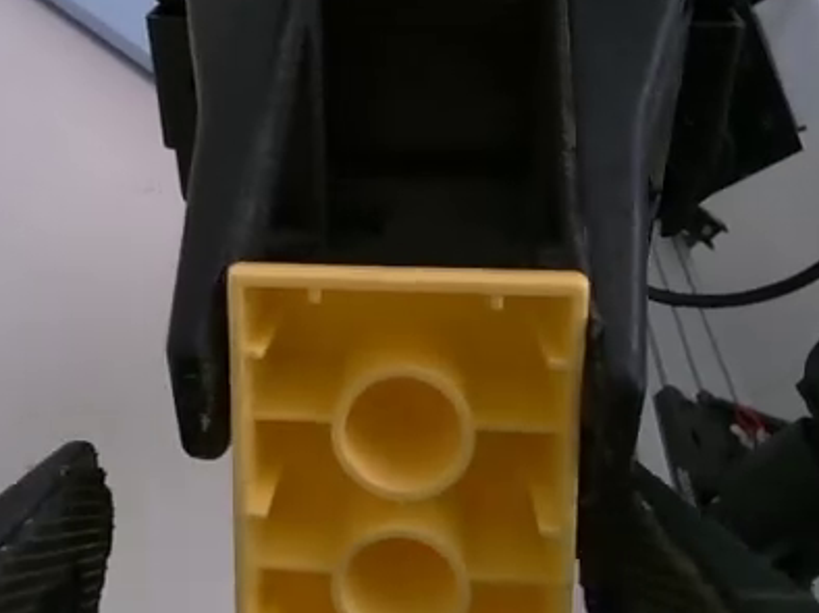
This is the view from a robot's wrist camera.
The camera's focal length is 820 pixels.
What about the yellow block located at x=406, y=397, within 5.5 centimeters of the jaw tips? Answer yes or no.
Yes.
